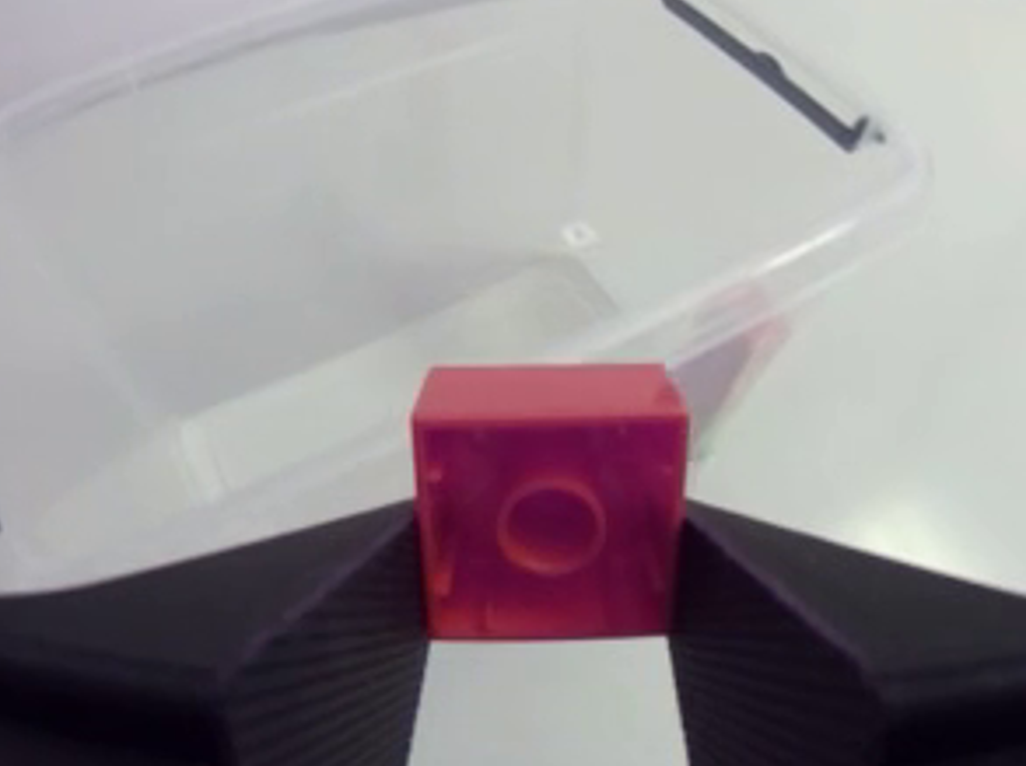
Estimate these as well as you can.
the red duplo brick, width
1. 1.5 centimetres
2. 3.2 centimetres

2.

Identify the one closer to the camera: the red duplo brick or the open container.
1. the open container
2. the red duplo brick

2.

